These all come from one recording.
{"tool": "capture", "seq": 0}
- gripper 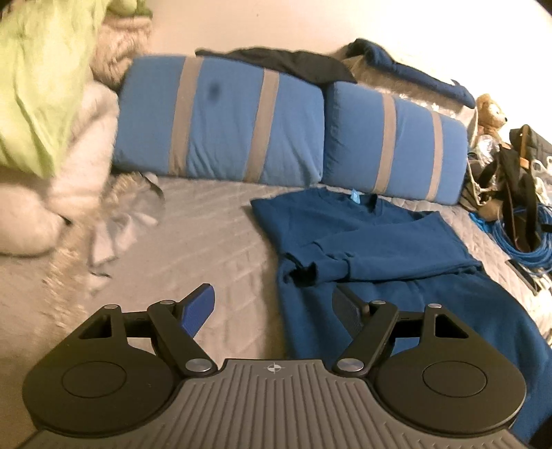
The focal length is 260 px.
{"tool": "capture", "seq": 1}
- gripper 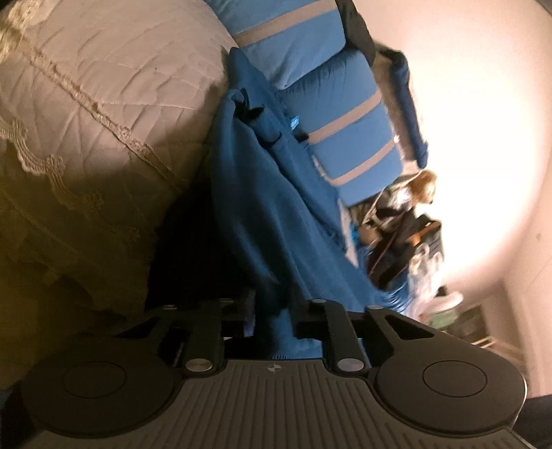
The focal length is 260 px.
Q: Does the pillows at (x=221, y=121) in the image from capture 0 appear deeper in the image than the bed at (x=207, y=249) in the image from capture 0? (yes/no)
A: yes
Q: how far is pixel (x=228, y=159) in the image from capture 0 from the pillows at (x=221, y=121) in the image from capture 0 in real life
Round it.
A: 0.09 m
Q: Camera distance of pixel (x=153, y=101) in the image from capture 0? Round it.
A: 0.48 m
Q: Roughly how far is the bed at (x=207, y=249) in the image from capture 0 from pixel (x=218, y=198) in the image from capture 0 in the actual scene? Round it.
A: 0.18 m
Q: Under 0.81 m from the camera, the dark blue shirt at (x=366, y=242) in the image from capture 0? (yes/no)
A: yes
